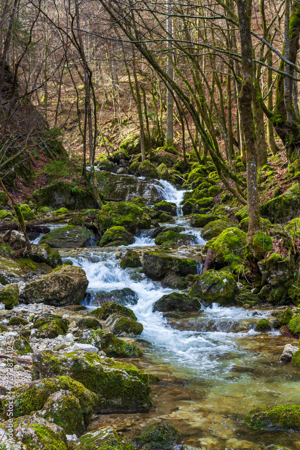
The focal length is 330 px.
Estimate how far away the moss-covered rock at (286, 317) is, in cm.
571.5
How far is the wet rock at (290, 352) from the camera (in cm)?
449.2
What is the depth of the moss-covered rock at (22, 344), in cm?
400.0
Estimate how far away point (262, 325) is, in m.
5.738
